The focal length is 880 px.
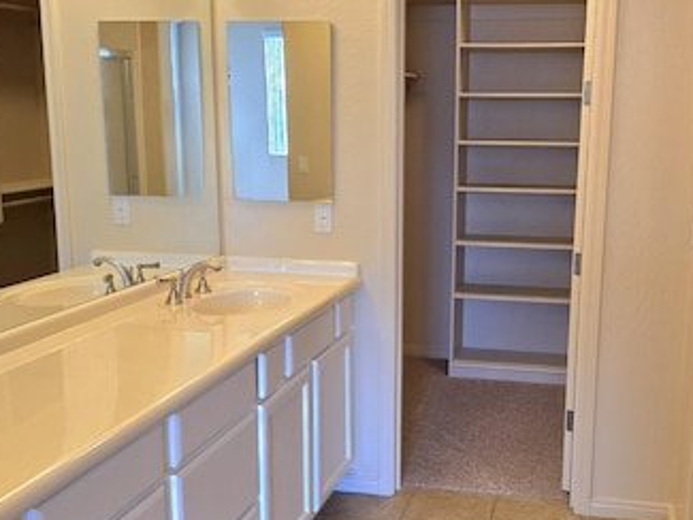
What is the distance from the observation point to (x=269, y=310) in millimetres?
2741

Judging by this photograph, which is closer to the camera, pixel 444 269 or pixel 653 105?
pixel 653 105

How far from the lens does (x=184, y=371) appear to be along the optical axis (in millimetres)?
2042

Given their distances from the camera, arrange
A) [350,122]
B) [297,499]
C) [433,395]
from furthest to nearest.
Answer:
1. [433,395]
2. [350,122]
3. [297,499]

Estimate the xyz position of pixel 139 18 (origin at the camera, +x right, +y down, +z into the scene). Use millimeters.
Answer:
(-667, -783, 2973)

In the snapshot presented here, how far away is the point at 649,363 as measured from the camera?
3084 millimetres

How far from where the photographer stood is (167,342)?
233cm

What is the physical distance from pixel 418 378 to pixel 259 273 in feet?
6.03

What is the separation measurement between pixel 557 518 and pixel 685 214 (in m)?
1.20

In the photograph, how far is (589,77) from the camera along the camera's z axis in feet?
9.91

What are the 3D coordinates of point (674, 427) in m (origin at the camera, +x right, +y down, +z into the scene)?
(1.18, 0.60, 3.07)

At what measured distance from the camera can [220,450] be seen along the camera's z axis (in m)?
2.15

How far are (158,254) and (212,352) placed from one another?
951mm

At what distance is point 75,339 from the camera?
238 cm

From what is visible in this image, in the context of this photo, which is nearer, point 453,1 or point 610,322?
point 610,322

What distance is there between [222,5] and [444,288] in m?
2.37

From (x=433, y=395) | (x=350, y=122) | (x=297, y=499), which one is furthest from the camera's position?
(x=433, y=395)

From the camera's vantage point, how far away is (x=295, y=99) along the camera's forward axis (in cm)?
329

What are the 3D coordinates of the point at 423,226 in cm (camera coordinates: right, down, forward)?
(45, -19, 511)

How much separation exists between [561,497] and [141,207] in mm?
1906

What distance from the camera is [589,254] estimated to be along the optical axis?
3.07 m

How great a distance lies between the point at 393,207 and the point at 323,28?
2.24ft

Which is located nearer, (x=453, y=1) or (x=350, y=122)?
(x=350, y=122)
